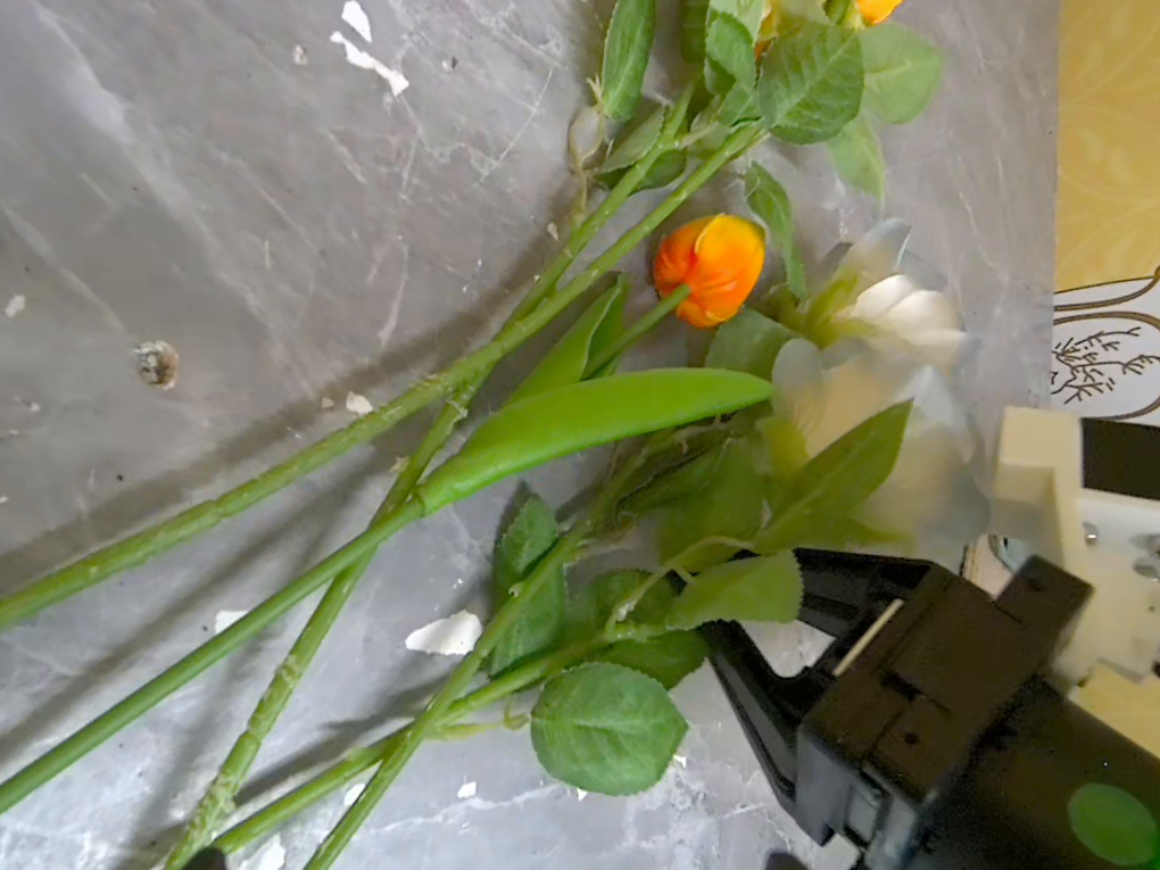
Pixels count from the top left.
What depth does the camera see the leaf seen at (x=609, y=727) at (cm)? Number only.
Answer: 20.8
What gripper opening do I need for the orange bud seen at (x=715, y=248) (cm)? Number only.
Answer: 3.5
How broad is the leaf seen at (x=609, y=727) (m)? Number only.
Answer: 0.039
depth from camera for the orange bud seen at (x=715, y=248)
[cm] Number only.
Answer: 25.6
